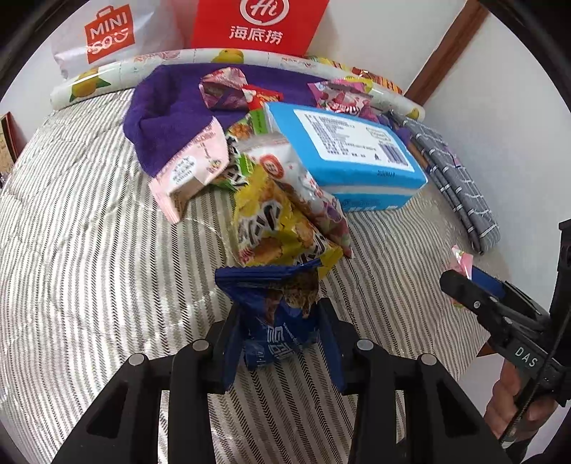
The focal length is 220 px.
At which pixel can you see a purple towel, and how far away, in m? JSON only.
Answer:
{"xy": [163, 118], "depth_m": 0.142}

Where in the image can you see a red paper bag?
(260, 24)

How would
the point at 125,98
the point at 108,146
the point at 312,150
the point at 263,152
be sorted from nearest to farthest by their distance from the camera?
the point at 263,152, the point at 312,150, the point at 108,146, the point at 125,98

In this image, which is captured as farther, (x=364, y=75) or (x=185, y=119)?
(x=364, y=75)

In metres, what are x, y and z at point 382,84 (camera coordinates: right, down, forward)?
(0.284, -0.463, 0.439)

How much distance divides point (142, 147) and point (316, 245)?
159 millimetres

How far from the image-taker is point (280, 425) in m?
0.10

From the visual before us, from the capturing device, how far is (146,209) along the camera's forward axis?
14.4 centimetres

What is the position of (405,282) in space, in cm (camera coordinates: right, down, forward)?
(11.7, 3.2, 18.1)

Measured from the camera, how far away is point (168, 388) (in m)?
0.06

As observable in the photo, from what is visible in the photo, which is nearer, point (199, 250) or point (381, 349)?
point (381, 349)

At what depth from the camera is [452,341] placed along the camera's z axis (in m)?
0.17

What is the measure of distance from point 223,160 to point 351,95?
0.710ft

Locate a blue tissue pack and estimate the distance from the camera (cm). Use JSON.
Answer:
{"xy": [342, 149], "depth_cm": 14.6}

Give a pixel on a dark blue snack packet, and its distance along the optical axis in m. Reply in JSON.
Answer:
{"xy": [276, 321], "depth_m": 0.103}

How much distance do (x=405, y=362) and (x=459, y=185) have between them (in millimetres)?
353

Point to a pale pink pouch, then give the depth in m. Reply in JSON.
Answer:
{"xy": [189, 171], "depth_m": 0.130}

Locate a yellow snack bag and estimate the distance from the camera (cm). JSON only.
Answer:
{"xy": [271, 228], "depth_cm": 10.7}

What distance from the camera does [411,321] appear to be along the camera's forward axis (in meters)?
0.16

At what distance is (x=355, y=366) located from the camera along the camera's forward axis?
0.07m

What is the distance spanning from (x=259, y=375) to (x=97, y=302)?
0.378 ft

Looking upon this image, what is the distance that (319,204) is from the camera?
122 millimetres

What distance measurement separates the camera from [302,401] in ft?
0.37
